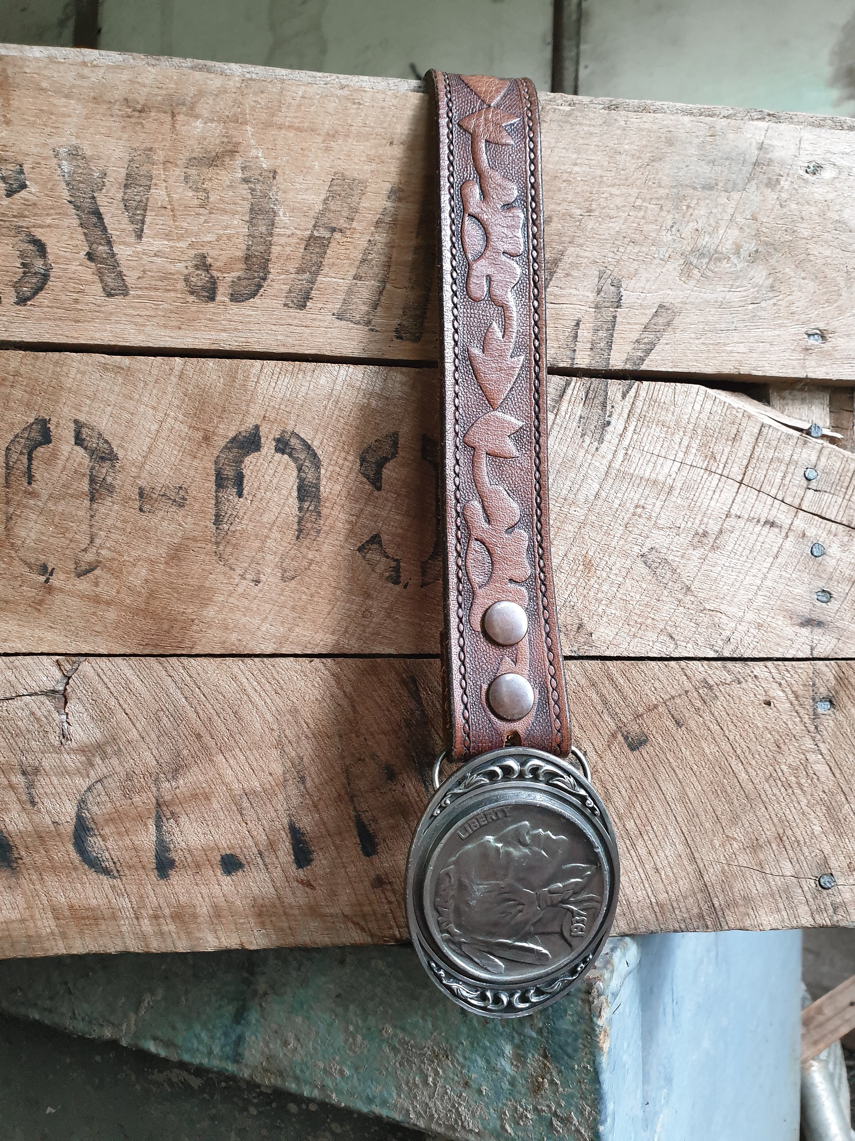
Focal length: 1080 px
The camera sees the brown leather belt located at 503,599 at a depth of 37 cm.
The photo places the point at 53,744 at a depth of 38 cm.
Measured from the camera, the point at 728,711 is 41 cm away.
The depth of the point at 854,529 is 41 cm.
The distance from the camera to the point at 681,562 is 41 cm.
